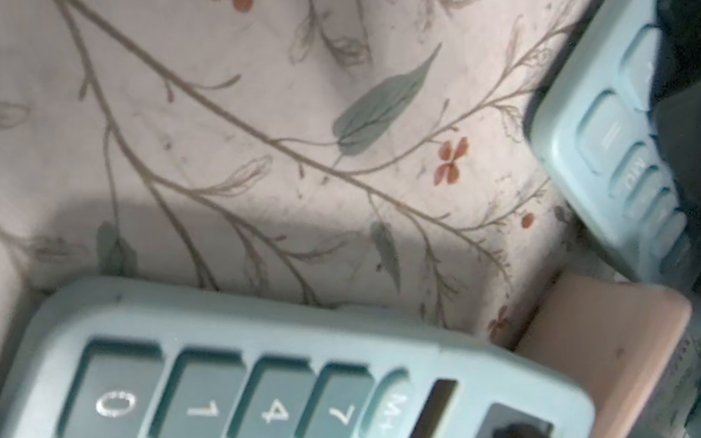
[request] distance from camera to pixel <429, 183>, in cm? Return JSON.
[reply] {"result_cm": 15.9}
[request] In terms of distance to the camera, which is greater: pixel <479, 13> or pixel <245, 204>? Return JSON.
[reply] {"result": "pixel <479, 13>"}
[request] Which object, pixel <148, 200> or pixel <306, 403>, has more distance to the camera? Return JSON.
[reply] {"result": "pixel <306, 403>"}
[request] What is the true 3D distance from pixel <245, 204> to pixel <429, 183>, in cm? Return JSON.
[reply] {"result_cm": 6.0}
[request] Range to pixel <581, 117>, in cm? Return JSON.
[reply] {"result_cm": 17.4}
